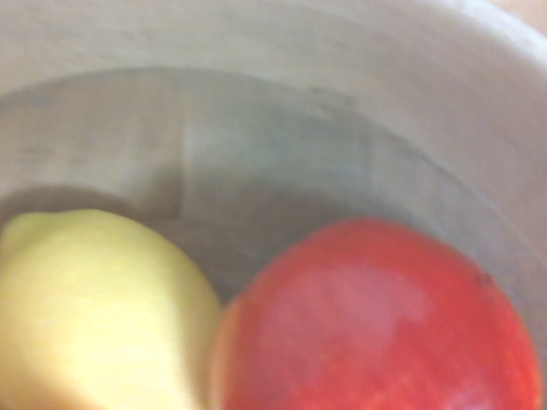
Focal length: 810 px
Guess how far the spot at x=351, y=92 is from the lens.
9 inches
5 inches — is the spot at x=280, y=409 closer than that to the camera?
No
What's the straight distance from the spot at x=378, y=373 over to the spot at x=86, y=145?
5 inches
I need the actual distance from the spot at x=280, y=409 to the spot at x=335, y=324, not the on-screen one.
1 inch
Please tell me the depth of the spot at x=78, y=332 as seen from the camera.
9 inches
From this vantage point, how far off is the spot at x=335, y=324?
8 inches
